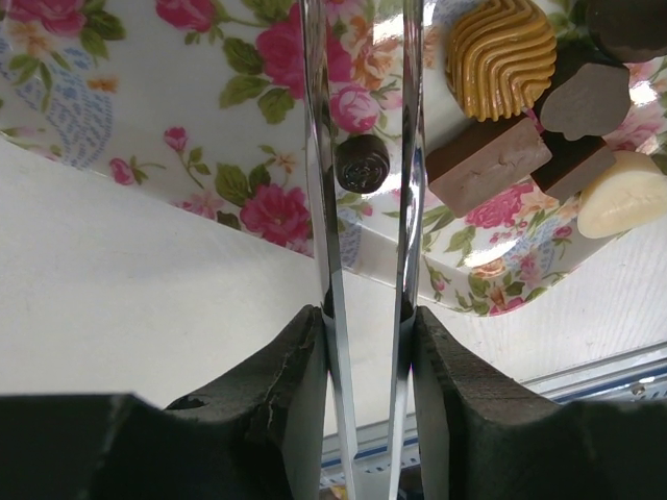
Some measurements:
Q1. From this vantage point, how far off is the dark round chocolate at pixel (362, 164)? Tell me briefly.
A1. Around 143 mm.

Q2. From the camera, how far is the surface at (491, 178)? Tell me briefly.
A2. Approximately 142 mm.

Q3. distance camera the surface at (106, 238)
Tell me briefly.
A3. 167 mm, roughly.

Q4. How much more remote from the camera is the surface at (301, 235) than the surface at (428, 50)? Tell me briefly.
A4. Around 33 mm deeper.

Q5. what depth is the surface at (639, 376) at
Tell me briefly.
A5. Close to 325 mm.

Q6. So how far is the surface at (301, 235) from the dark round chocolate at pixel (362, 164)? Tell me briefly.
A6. Best guess: 33 mm.

